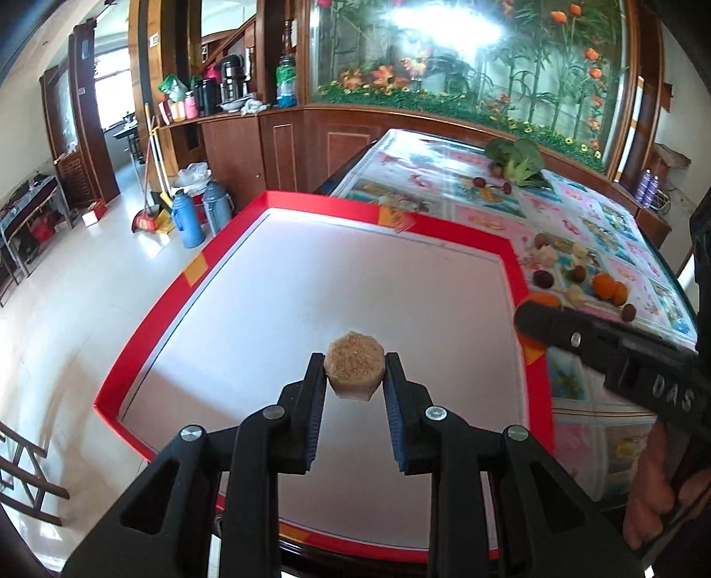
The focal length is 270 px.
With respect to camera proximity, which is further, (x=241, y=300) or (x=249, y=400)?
(x=241, y=300)

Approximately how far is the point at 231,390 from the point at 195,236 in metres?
1.594

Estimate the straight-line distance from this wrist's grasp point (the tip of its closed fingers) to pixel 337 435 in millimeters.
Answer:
43

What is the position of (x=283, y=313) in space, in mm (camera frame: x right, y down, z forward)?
(-49, 14, 191)

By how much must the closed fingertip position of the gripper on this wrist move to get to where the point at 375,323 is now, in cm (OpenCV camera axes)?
(1.6, -1.4, 5.9)

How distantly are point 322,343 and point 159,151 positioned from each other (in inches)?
79.55

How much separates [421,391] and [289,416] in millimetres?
46

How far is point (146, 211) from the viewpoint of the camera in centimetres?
160.1

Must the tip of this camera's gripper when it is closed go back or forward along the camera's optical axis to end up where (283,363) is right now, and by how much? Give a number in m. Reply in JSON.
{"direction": "forward", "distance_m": 0.033}

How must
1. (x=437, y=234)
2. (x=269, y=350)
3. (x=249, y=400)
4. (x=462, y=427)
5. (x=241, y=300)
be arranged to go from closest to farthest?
1. (x=462, y=427)
2. (x=249, y=400)
3. (x=269, y=350)
4. (x=241, y=300)
5. (x=437, y=234)

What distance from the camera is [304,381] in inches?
3.79

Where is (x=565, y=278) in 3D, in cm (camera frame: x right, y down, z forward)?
(26.1, -1.9, 26.1)

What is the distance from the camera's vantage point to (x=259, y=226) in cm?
26.3

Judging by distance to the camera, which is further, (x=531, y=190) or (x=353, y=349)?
(x=531, y=190)

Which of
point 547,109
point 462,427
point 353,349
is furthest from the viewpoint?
point 547,109

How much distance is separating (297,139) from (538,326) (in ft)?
4.961

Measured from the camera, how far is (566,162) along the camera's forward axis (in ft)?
3.190

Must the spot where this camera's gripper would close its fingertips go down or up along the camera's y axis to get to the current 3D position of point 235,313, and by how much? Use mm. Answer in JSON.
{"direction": "up", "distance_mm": 20}

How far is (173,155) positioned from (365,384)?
205.8 centimetres

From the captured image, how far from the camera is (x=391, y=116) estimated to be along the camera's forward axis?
112.0 centimetres

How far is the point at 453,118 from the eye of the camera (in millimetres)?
1089

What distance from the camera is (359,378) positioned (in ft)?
0.336

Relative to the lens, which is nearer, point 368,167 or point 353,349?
point 353,349

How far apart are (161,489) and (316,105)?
1.528 metres

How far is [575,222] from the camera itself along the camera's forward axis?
37.4 cm

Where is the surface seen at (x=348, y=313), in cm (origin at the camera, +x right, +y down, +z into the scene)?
(-0.3, 1.4, 19.4)

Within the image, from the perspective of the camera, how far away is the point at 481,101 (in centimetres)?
101.1
